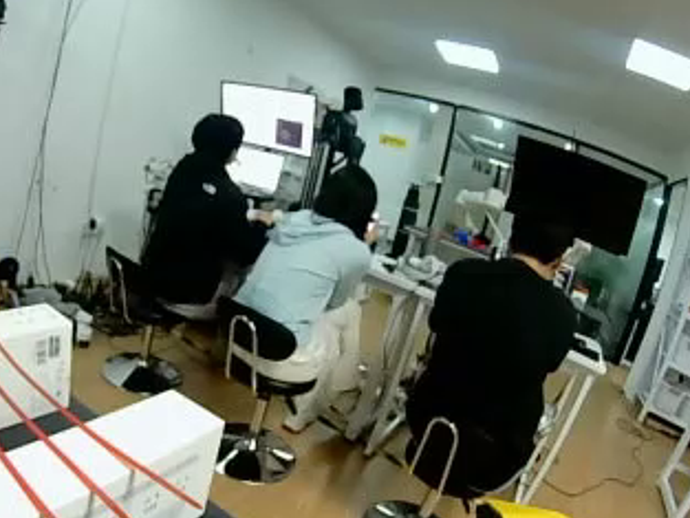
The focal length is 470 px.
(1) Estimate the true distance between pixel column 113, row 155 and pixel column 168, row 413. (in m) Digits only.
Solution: 2.91
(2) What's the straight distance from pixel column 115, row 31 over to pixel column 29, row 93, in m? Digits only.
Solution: 0.74
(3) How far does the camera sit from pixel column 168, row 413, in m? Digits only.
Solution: 0.33
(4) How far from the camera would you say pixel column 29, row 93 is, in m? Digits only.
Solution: 2.06
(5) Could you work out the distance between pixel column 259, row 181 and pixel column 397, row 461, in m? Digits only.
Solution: 1.64
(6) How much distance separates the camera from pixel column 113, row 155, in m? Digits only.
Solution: 2.76
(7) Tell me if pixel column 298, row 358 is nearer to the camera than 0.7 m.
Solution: No.
